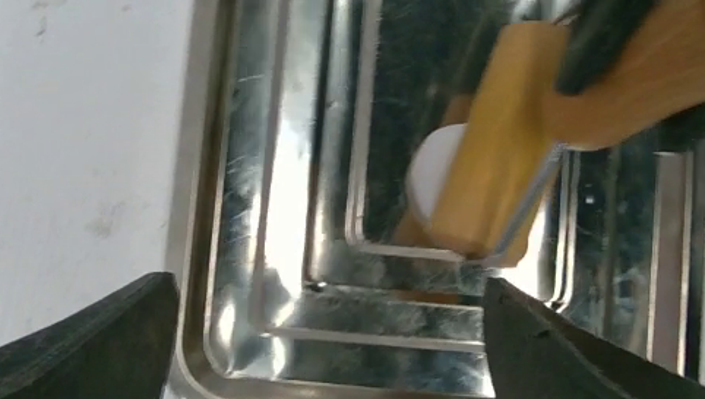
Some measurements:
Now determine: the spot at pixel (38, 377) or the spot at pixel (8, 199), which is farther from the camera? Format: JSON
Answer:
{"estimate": "spot at pixel (8, 199)"}
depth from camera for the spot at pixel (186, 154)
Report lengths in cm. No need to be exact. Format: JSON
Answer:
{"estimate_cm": 31}
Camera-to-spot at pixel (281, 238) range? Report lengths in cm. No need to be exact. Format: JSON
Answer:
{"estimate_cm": 31}
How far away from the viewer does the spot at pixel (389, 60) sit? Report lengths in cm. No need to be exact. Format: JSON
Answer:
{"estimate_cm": 32}
